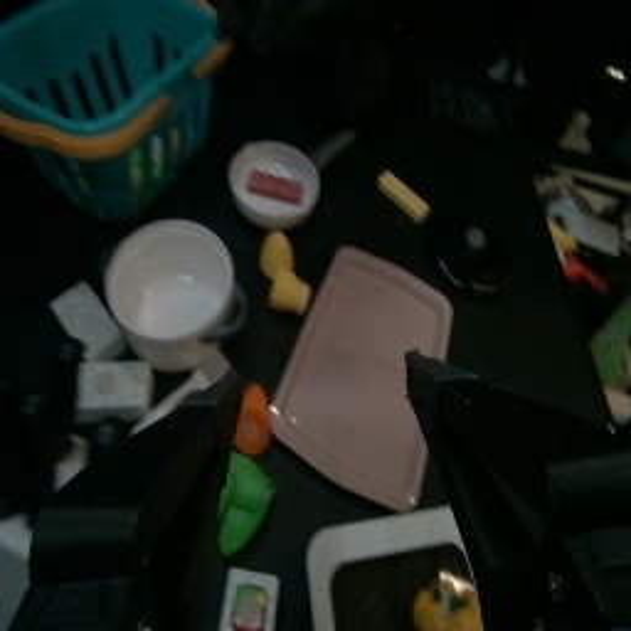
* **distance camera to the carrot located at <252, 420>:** 32.9 cm
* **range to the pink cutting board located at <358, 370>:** 38.5 cm
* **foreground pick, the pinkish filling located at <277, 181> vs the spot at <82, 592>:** the spot at <82, 592>
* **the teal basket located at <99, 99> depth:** 50.3 cm
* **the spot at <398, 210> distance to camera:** 51.1 cm
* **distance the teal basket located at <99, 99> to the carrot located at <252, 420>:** 40.3 cm
